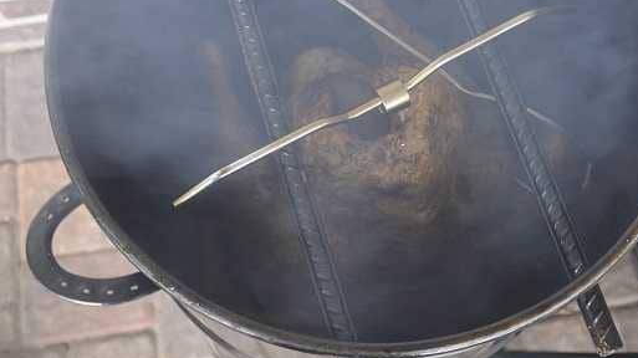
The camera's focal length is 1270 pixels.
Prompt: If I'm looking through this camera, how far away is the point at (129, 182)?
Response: About 0.983 m.

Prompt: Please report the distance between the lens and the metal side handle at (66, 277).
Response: About 0.992 m.

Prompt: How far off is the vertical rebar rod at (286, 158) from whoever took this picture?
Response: About 0.943 m.

